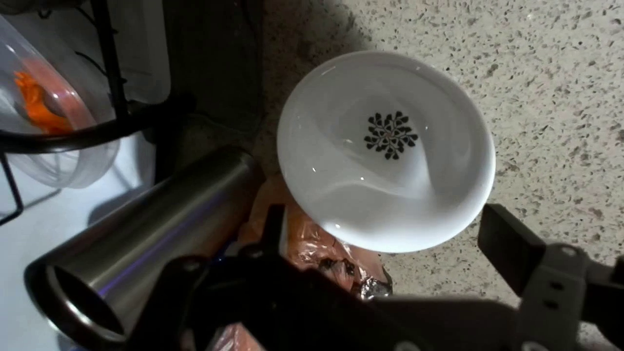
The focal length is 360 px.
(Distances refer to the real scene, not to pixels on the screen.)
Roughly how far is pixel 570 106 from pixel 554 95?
0.01 m

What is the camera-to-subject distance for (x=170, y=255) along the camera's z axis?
260 mm

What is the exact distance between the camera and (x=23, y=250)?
412 mm

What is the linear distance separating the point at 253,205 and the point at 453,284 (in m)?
0.20

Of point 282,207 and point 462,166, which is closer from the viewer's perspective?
point 282,207

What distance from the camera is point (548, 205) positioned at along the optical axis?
278mm

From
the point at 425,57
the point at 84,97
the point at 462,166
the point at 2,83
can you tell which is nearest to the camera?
the point at 462,166

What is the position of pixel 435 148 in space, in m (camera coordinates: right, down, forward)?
(0.096, -0.022, 0.286)

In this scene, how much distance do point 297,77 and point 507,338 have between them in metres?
0.26

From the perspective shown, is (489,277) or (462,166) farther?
(489,277)

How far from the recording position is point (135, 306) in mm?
225

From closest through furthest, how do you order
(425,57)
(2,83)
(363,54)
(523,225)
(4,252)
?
1. (523,225)
2. (363,54)
3. (425,57)
4. (2,83)
5. (4,252)

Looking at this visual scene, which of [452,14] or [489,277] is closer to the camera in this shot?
[452,14]

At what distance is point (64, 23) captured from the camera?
0.29 m

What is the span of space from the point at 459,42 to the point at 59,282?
30.5cm

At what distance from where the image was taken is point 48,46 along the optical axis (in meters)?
0.29

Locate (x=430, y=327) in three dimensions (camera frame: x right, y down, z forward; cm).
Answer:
(2.7, 3.6, 8.5)

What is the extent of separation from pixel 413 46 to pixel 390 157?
89mm

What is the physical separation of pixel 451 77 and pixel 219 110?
202 mm

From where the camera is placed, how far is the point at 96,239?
229mm

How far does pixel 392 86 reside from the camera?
27.1 cm

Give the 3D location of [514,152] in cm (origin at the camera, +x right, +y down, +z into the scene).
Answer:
(15.0, -1.8, 27.0)

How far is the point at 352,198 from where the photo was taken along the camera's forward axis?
30.1 centimetres
